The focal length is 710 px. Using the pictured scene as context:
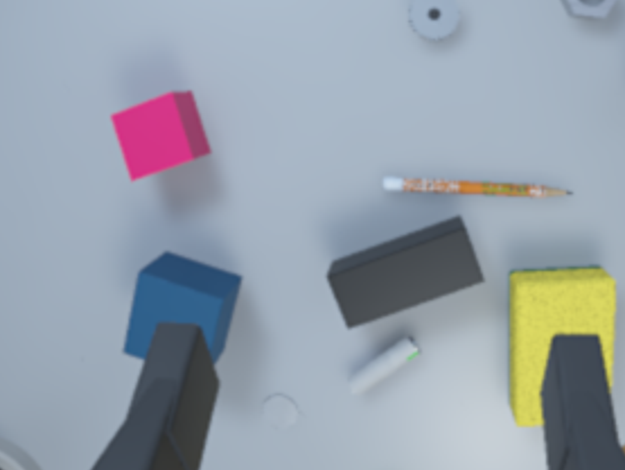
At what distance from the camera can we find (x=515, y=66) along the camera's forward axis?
410mm

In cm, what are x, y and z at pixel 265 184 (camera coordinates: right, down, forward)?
(-3.0, -3.2, 44.4)

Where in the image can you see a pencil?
(470, 188)

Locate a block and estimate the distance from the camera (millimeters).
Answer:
(405, 272), 404 millimeters

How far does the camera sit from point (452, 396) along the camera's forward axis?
458 millimetres

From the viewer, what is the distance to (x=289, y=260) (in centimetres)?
45.2

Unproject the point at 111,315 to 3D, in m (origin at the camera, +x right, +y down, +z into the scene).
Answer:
(-0.139, 0.054, 0.476)

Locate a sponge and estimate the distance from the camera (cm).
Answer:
[544, 315], 40.5 cm

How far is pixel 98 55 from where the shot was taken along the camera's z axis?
441mm

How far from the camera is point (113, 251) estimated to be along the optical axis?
1.530 feet

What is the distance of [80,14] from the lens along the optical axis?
17.20 inches

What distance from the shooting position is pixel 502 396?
45.4 centimetres

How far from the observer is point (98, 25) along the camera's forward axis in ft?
1.433

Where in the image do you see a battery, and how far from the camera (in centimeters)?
(384, 364), 44.4 centimeters
